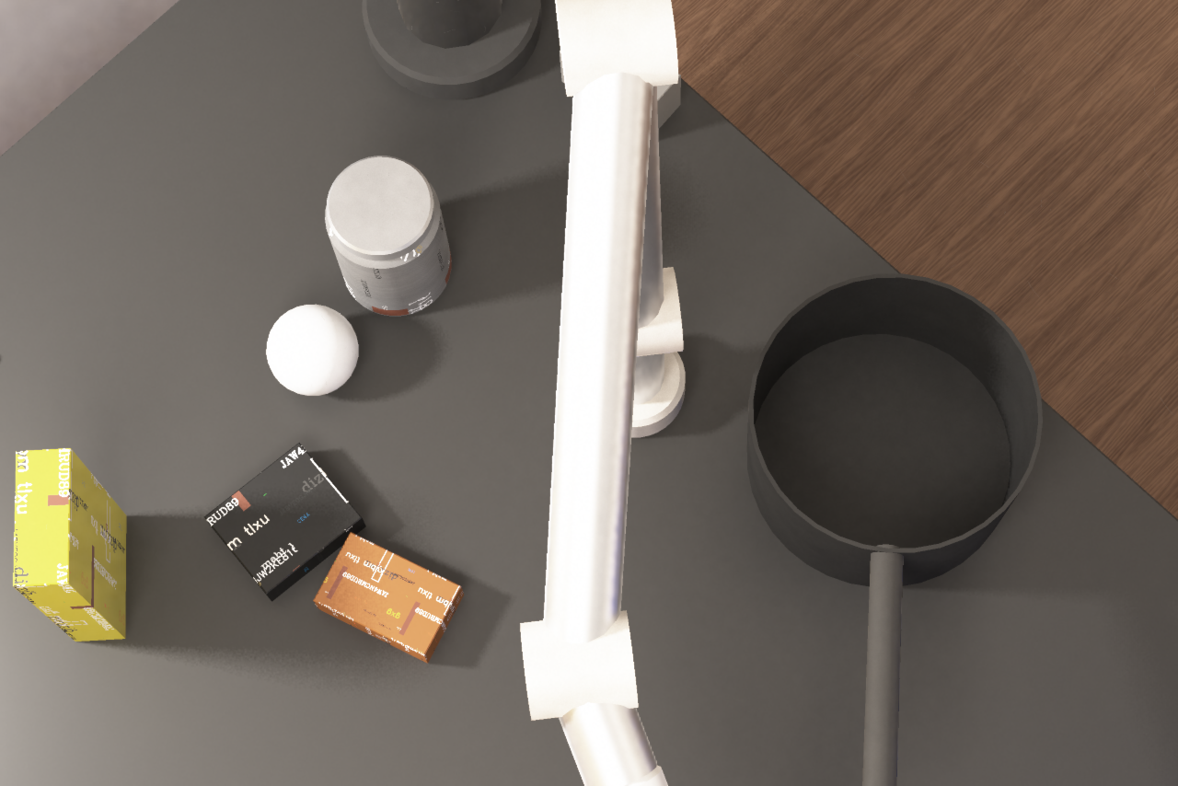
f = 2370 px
[request] Of the spot at (98,248) and the box @ (69,545), which has the smaller depth?
[reply] The box @ (69,545).
[request] Of the spot at (1084,60) and the pot @ (890,450), which has the smaller depth?
[reply] The pot @ (890,450).
[request] Of the spot at (796,400) and the spot at (1041,384), which has the smaller depth?
[reply] The spot at (796,400).
